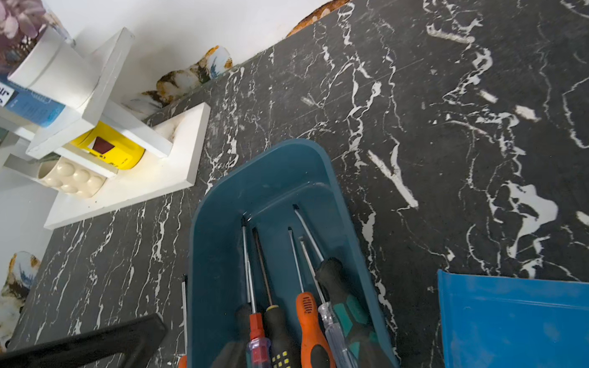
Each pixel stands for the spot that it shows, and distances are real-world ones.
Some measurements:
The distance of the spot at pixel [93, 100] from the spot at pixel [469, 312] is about 0.440 m.
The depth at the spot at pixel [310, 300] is 0.254 m.
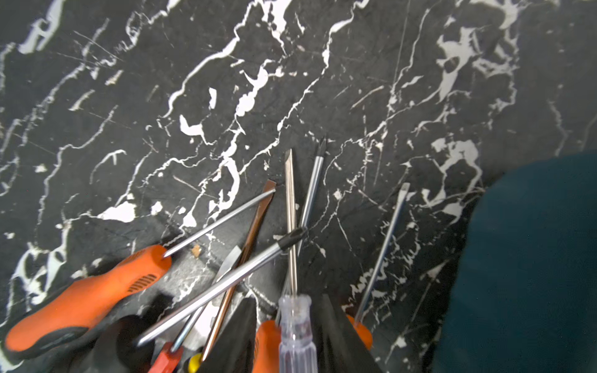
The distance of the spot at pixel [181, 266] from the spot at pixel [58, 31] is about 0.166 m.
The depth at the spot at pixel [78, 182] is 0.134 m.
